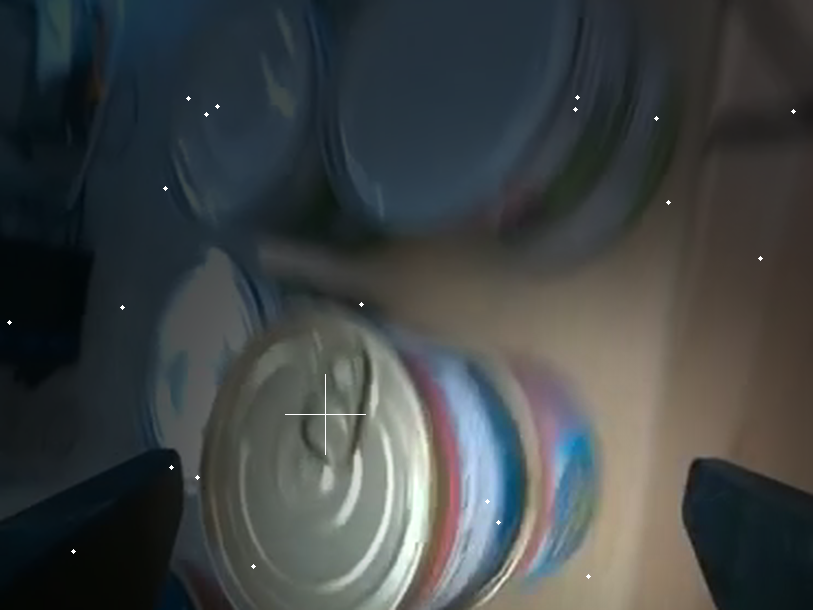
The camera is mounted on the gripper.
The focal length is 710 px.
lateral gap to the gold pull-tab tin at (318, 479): left: 2.3 cm
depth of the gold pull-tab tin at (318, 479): 17.7 cm
